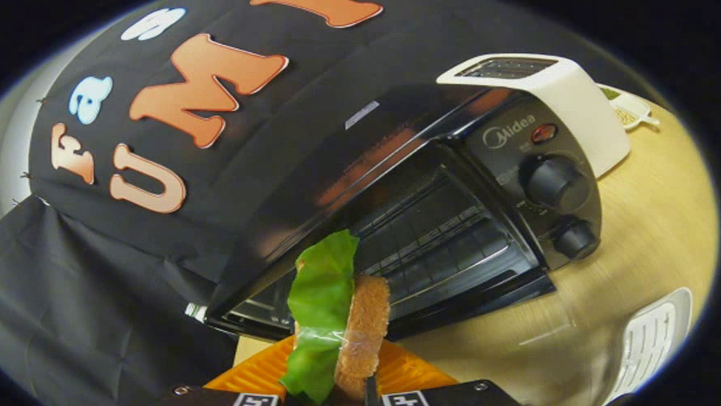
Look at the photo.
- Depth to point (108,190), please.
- Roughly 26.1 in.
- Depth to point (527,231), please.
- Roughly 5.6 in.
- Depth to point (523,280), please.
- Roughly 7.3 in.
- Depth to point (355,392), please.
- Roughly 3.0 in.
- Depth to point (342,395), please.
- Roughly 3.1 in.
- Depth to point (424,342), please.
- Roughly 9.3 in.
